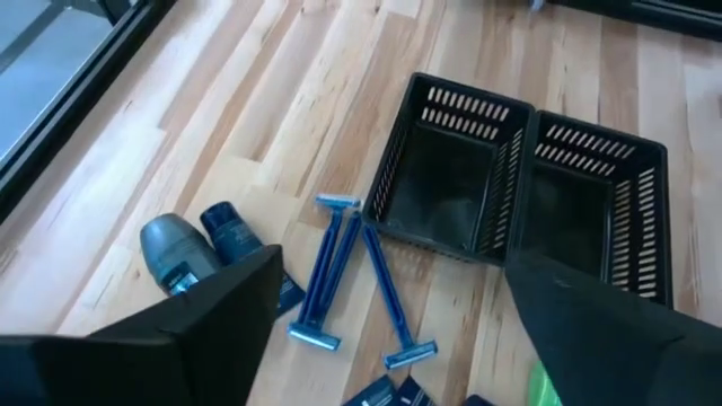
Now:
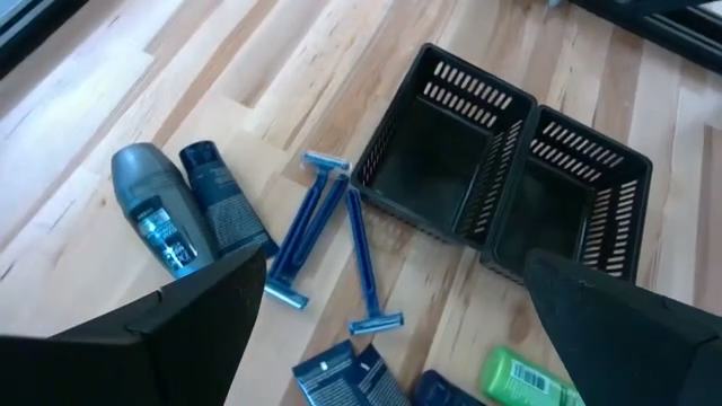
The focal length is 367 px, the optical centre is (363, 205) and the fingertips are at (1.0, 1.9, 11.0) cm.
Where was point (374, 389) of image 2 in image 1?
out of view
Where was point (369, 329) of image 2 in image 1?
[404, 361]
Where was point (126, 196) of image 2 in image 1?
[157, 266]
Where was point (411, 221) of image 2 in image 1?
[429, 247]
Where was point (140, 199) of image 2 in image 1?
[169, 266]
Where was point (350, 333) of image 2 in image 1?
[386, 367]
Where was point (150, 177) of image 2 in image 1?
[176, 245]
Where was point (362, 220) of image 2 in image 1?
[382, 253]
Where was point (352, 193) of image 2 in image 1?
[368, 228]
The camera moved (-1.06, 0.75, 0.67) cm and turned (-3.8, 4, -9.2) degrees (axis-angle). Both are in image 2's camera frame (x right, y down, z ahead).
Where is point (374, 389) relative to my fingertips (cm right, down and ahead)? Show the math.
Same point in image 1: out of view, so can't triangulate
Estimated depth ≈ 24.1 cm
Right of the camera = (x − centre x) × depth / focal length = (374 − 363) × 24.1 / 367 = 0.7 cm
Down from the camera = (y − centre y) × depth / focal length = (389 − 205) × 24.1 / 367 = 12.1 cm
Offset = (right, down, depth) − fingertips = (0.7, 12.1, 24.1) − (1.0, 1.9, 11.0) = (-0.3, 10.2, 13.1) cm
Is that point where the fingertips would close? no
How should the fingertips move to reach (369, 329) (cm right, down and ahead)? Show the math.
Same point in image 1: (404, 361)
Lens distortion: small
With the camera's turn undone = (404, 361) rotated by (3.8, -4, 9.2) degrees = (355, 335)
Parallax in x = 355 − 369 = -14 px
Pixels from centre = 355 − 363 = -8 px
Depth = (focal length × move right − pixels from centre × move ahead) / parallax = (367 × (-1.06) − (-8) × 0.67) / (-14) = (-389.02 − (-5.36)) / (-14) = -383.66 / (-14) = 27.4 cm
Right of the camera = (x − centre x) × depth / focal length = (369 − 363) × 27.4 / 367 = 0.4 cm
Down from the camera = (y − centre y) × depth / focal length = (329 − 205) × 27.4 / 367 = 9.3 cm
Offset = (right, down, depth) − fingertips = (0.4, 9.3, 27.4) − (1.0, 1.9, 11.0) = (-0.6, 7.4, 16.4) cm
Is that point where the fingertips would close? no
